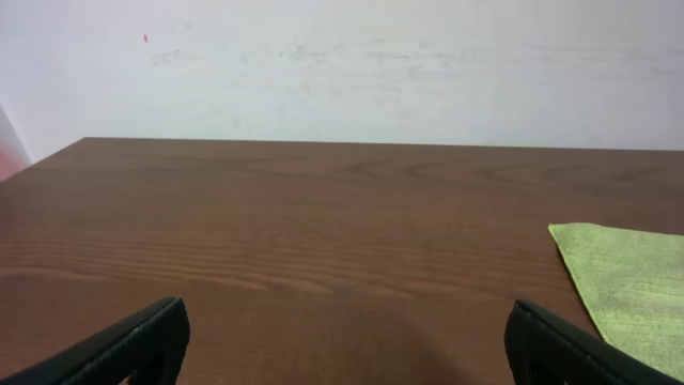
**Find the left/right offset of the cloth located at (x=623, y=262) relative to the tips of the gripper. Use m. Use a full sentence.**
Taken left-right from the claw, the cloth located at (x=623, y=262) is located 0.285 meters to the right.

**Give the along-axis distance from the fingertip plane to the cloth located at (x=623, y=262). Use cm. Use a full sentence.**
Only counting the approach direction, the cloth located at (x=623, y=262) is forward of the fingertip plane by 21.4 centimeters.

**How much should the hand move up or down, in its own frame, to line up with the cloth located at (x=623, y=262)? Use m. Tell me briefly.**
Shift 0.146 meters down.

